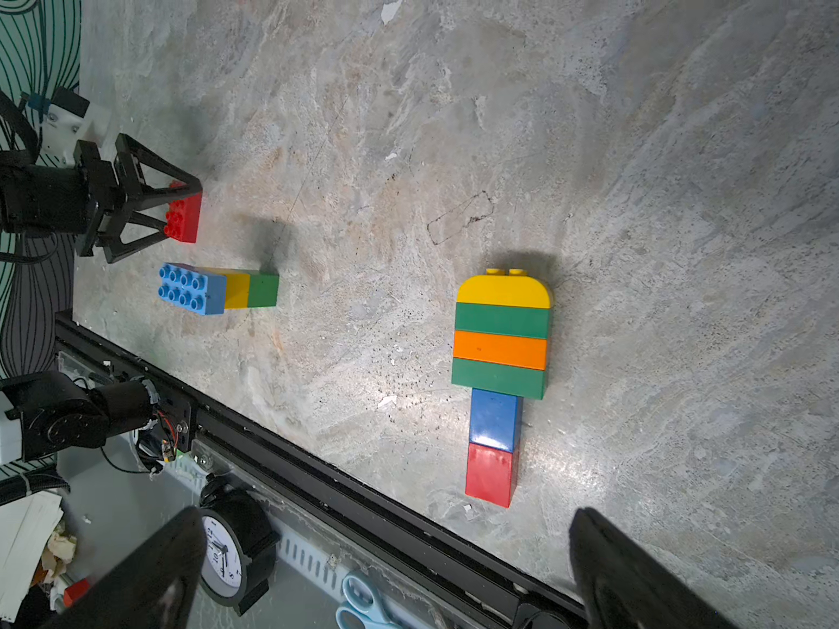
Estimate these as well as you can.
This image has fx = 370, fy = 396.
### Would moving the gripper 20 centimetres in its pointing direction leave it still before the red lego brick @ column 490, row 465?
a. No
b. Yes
a

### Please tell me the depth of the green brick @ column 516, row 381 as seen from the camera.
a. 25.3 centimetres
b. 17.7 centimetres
a

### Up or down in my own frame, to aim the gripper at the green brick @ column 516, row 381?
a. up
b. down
b

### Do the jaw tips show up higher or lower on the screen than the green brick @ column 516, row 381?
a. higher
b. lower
b

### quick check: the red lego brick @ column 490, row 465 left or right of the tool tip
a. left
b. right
b

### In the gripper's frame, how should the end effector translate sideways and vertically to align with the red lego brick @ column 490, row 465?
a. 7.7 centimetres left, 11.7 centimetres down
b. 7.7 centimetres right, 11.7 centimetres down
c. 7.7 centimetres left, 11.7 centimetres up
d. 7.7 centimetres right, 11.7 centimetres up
b

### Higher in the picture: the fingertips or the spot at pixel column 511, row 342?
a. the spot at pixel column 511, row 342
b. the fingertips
a

